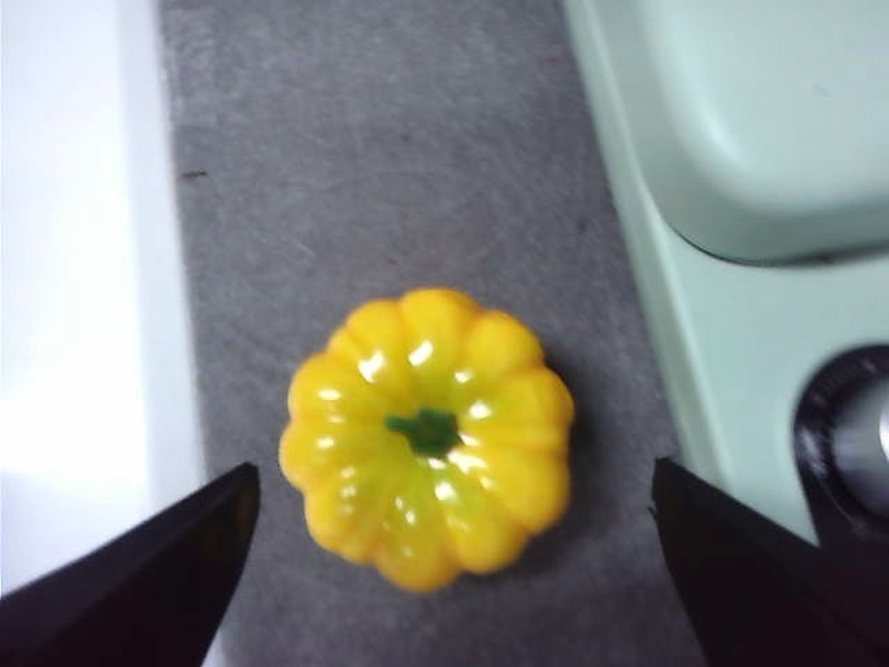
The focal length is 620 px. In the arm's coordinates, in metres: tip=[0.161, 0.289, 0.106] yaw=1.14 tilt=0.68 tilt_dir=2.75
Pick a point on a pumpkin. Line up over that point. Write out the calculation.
Pumpkin: pixel (427, 438)
Spot straight below the gripper: (463, 492)
Error right in the image ≈ -0.009 m
Error up in the image ≈ 0.012 m
Image right, in the arm's axes = (cos(yaw), sin(yaw)) = (cos(1.14), sin(1.14)) = (0.418, 0.909)
Image up, in the arm's axes = (-sin(yaw), cos(yaw)) = (-0.909, 0.418)
Move = error right · image right + error up · image up = -0.009 · (0.418, 0.909) + 0.012 · (-0.909, 0.418) = (-0.015, -0.003) m
New position = tip + move = (0.161, 0.289) + (-0.015, -0.003) = (0.146, 0.286) m
Distance to move = √((-0.015)² + (-0.003)²) = 0.015 m
Already lined up (within 0.02 m)? 0.015 < 0.02, so yes
